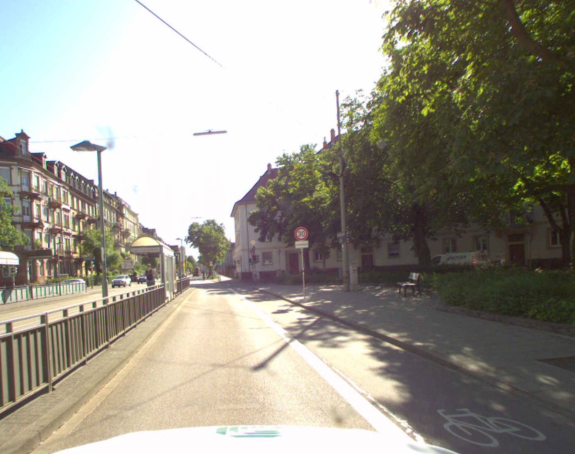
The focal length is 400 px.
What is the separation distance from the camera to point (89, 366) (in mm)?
5485

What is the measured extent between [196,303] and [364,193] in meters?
10.7

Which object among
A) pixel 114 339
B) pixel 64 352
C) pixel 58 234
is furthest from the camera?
pixel 58 234

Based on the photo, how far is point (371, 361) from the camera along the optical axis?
252 inches

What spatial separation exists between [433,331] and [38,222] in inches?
2021

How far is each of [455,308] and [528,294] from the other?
6.49ft

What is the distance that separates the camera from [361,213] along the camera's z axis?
24565mm

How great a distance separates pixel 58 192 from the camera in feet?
186

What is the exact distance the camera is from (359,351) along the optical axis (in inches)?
281

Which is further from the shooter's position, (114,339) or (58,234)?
(58,234)

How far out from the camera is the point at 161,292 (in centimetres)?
1518

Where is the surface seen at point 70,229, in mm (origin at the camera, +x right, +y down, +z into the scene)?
(-34402, 402, 60472)

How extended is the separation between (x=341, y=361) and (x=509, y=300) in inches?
174

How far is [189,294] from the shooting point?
25.2 meters

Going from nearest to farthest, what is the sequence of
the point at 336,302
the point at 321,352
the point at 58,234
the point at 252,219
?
the point at 321,352
the point at 336,302
the point at 252,219
the point at 58,234

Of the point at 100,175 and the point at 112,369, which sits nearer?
the point at 112,369

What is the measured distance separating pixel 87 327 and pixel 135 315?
4038 mm

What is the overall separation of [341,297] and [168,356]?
446 inches

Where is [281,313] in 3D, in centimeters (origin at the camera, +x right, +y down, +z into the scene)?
(-27, 285, 1318)

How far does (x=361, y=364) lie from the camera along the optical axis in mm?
6210

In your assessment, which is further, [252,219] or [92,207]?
[92,207]

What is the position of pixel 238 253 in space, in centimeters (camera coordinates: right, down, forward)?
(-777, 411, 6055)

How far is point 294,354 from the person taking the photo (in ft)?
22.4
